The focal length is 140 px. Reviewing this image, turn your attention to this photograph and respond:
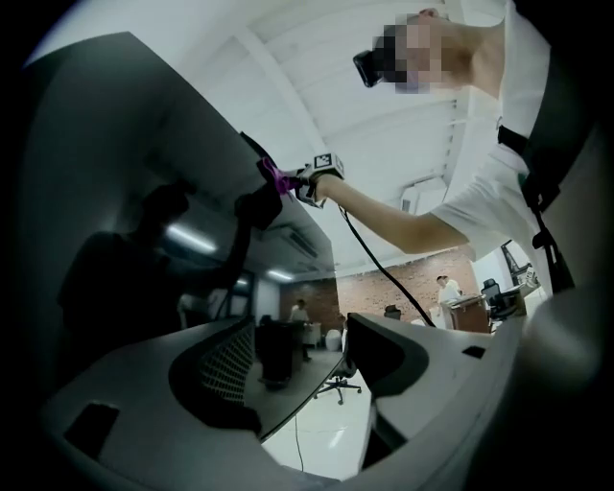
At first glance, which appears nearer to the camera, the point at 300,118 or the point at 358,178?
the point at 300,118

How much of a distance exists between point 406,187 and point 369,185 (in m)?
0.68

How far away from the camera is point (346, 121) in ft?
3.97

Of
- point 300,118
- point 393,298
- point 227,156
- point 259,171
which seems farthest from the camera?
point 393,298

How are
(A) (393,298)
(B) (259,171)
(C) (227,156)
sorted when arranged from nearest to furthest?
(C) (227,156) → (B) (259,171) → (A) (393,298)

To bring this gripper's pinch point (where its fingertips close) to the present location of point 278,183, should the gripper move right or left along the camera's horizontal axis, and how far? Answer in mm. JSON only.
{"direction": "left", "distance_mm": 100}

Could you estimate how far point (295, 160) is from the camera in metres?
1.60

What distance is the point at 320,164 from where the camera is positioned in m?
0.37

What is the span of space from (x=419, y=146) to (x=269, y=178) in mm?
2124

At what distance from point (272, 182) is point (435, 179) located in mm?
2661

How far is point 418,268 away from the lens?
4.24m

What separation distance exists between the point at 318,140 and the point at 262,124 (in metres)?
0.61

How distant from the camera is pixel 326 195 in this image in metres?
0.39

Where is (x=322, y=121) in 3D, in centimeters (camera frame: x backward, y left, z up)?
(-121.4, -16.1, 125.5)

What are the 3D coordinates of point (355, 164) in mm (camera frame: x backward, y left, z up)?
(-1703, -632, 1039)

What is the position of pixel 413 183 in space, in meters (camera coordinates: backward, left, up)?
(-1.945, -1.742, 0.982)

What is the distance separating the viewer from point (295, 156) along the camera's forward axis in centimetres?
155.4

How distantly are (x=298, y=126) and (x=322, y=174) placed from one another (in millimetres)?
1333

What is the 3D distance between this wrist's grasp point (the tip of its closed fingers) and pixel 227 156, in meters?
0.35

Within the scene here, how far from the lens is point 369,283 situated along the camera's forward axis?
478.7 centimetres

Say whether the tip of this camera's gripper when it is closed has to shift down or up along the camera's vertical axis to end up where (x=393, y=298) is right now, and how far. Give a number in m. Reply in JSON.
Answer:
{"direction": "down", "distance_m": 1.804}

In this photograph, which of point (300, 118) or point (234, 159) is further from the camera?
point (300, 118)

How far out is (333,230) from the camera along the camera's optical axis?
3.13 meters

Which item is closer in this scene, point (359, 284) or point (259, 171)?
point (259, 171)

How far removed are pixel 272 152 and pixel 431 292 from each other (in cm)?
577.0

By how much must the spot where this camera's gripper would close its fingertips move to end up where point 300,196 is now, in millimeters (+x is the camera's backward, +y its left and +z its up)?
(-299, 26, 193)

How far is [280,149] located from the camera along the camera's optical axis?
1451 millimetres
